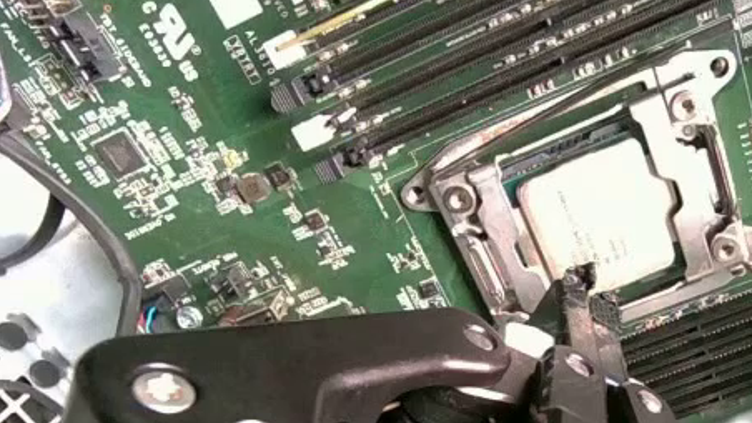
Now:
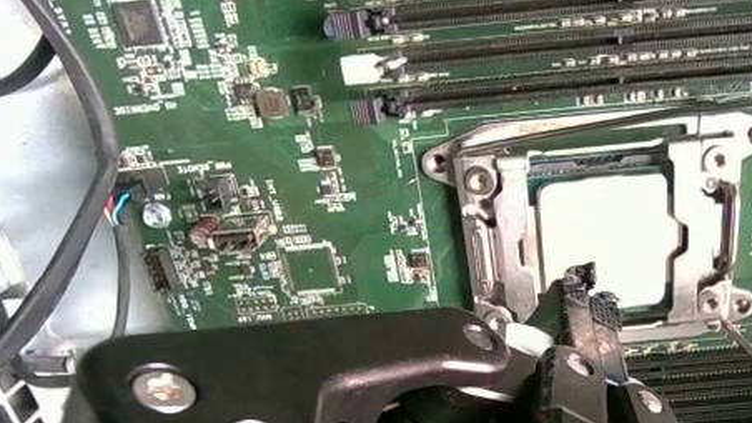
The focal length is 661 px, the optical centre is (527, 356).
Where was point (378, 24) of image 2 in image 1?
[316, 85]
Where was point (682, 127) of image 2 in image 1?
[641, 84]
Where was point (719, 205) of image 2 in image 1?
[702, 150]
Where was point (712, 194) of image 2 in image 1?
[692, 141]
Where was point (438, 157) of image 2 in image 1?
[416, 189]
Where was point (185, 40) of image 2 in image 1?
[163, 156]
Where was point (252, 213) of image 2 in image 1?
[267, 292]
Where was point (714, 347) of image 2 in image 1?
[746, 291]
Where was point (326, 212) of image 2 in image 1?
[332, 270]
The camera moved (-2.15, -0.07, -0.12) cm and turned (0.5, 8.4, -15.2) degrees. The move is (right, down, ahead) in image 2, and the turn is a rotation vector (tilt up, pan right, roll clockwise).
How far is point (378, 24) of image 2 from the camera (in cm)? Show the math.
Match in image 1: (316, 85)
Lens distortion: small
Corrected for the turn = (316, 85) rotated by (-0.5, -8.4, 15.2) degrees = (289, 17)
Shift in x = 289 - 378 = -89 px
Pixels from centre = 289 - 527 = -238 px
Depth = (focal length · move right - pixels from centre · move ahead) / shift = (661 · (-2.15) - (-238) · (-0.12)) / (-89) = (-1421.15 - 28.56) / (-89) = -1449.71 / (-89) = 16.3 cm
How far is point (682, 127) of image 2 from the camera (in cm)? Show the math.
Match in image 1: (641, 84)
Lens distortion: small
Corrected for the turn = (641, 84) rotated by (-0.5, -8.4, 15.2) degrees = (608, 122)
Shift in x = 608 - 682 = -74 px
Pixels from centre = 608 - 527 = 81 px
Depth = (focal length · move right - pixels from centre · move ahead) / shift = (661 · (-2.15) - 81 · (-0.12)) / (-74) = (-1421.15 - (-9.72)) / (-74) = -1411.43 / (-74) = 19.1 cm
